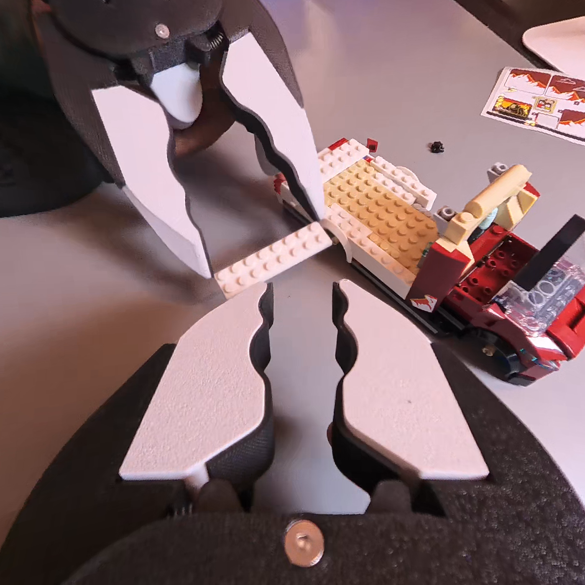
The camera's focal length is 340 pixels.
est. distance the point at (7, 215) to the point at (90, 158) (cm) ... 7
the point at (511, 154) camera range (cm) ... 25
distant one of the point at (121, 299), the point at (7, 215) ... point at (7, 215)
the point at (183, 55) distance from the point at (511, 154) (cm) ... 23
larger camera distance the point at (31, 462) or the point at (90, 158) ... point at (90, 158)
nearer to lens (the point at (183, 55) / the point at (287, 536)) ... point at (287, 536)
